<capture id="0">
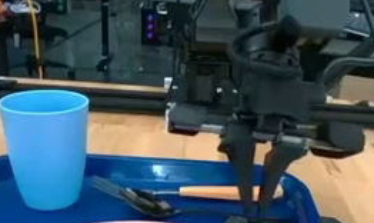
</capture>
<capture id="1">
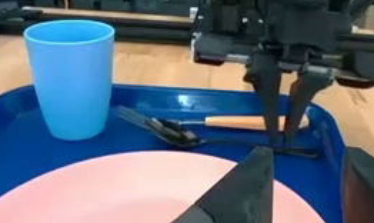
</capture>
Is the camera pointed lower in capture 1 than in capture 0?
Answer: Yes
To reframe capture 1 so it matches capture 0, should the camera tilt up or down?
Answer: Up
